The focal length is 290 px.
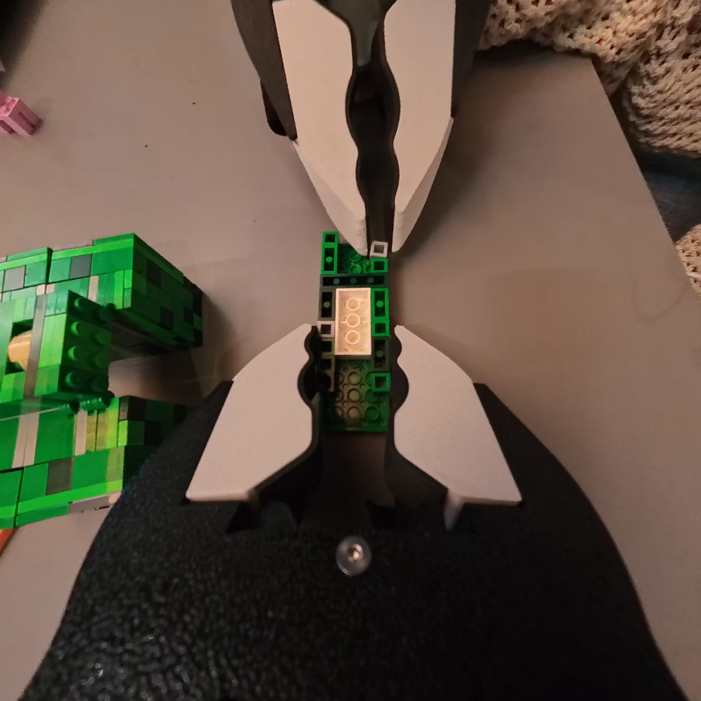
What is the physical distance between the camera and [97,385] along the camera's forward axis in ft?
0.303

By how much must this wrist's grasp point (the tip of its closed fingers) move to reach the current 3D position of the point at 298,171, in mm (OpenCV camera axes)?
(-32, -101, 37)

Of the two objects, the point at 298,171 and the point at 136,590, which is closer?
the point at 136,590

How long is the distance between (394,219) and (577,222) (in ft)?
0.348

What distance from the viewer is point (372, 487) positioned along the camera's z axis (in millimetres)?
129

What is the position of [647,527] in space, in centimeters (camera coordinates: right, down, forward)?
(11.9, 7.1, 11.8)

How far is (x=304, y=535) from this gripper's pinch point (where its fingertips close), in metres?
0.101

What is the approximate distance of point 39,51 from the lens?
0.227 m

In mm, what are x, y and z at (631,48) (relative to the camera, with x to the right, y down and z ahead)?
(176, -190, 184)

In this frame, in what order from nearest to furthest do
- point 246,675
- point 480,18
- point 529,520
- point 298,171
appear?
point 246,675 → point 529,520 → point 480,18 → point 298,171

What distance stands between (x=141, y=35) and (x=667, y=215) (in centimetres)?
49.1

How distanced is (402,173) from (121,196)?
17.6cm

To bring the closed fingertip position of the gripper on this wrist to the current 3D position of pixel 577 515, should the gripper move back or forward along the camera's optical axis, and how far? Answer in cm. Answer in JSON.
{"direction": "back", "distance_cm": 8.5}

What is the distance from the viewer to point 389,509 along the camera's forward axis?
12.6cm

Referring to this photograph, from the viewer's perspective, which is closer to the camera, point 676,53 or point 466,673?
point 466,673

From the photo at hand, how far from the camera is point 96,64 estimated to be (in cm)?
21.9

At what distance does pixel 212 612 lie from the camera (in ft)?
0.142

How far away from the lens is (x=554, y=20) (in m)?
0.179

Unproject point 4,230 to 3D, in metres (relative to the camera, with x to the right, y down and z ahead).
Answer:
(-0.212, -0.074, 0.180)

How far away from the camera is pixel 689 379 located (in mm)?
133

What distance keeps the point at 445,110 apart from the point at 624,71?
19.2cm

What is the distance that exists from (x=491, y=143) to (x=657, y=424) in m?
0.172

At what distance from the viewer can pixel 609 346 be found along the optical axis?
0.140m

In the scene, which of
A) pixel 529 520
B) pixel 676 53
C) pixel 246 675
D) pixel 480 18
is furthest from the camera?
pixel 676 53

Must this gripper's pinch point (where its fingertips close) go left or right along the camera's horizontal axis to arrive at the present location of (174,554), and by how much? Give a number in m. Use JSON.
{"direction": "left", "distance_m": 0.032}

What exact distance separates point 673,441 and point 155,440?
210mm

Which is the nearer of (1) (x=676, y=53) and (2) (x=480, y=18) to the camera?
(2) (x=480, y=18)
